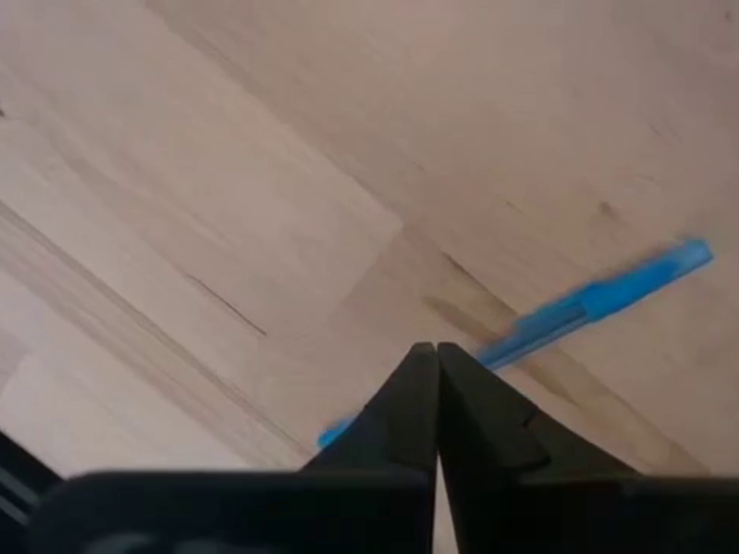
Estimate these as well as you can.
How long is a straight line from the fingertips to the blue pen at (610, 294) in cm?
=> About 8.6 cm.
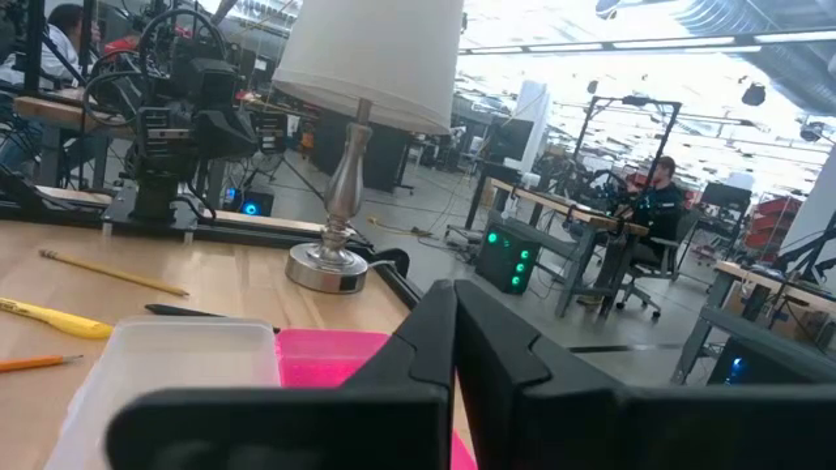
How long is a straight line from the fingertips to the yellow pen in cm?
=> About 43.1 cm.
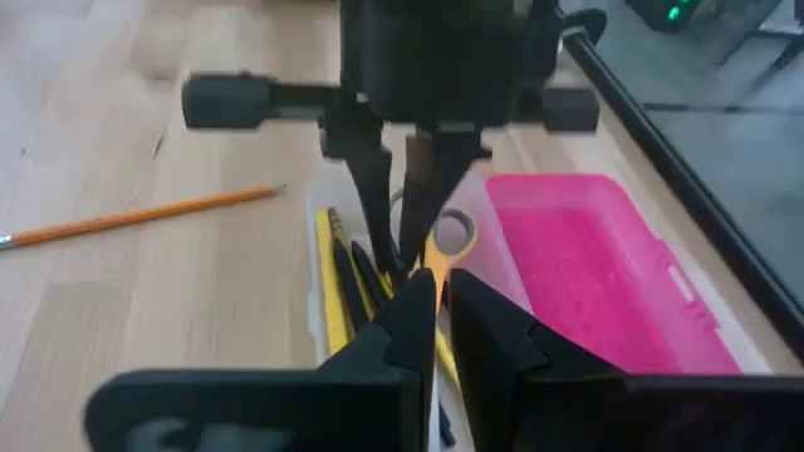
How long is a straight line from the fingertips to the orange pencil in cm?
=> About 29.0 cm.
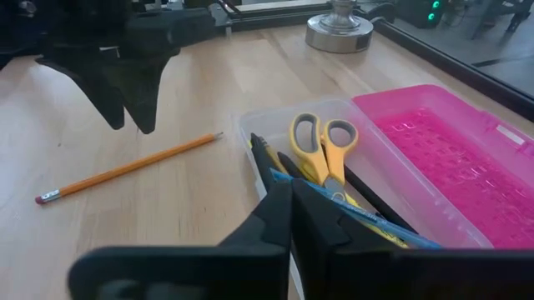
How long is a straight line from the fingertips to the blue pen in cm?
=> About 14.3 cm.
